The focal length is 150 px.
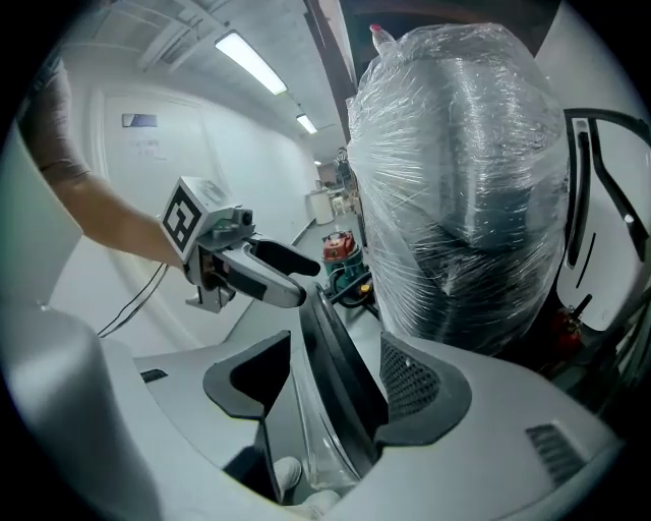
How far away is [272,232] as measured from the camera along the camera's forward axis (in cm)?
196.5

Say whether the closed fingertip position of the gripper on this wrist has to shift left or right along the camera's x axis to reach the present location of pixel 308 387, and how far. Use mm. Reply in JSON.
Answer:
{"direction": "left", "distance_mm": 120}

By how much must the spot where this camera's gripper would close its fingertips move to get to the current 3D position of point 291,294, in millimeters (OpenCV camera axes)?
(-32, -21, 32)

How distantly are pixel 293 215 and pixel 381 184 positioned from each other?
2.601m

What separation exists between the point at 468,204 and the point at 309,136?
5.077 meters

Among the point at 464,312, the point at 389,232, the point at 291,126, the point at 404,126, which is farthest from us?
the point at 291,126

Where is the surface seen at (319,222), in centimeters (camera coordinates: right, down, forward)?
(-30.6, -89.3, 357.4)

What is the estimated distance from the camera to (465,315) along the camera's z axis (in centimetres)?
24.0

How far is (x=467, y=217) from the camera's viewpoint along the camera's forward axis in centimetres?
19.5

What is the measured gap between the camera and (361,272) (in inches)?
44.87

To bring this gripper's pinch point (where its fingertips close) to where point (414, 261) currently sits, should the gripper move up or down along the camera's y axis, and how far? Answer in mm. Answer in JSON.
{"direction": "up", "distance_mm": 51}

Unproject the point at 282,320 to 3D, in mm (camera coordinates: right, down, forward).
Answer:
(-400, 477, 1138)

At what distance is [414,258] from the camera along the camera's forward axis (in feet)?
0.930

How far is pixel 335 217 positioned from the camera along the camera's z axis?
12.442ft

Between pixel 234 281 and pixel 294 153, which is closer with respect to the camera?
pixel 234 281

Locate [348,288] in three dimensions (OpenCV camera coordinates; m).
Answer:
(0.089, 0.163, 0.859)

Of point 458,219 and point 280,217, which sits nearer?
point 458,219

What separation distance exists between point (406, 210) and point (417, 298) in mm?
187

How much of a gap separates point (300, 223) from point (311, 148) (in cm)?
283.7

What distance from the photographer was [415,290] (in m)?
0.302

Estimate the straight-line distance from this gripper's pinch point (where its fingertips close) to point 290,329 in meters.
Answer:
1.076

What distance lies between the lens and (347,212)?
3.977 m

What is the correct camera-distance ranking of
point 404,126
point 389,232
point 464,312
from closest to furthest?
point 404,126 < point 464,312 < point 389,232

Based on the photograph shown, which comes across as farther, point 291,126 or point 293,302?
point 291,126

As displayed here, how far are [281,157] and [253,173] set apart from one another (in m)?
1.127

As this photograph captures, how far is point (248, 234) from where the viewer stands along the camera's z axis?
19.0 centimetres

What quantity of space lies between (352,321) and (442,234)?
864 mm
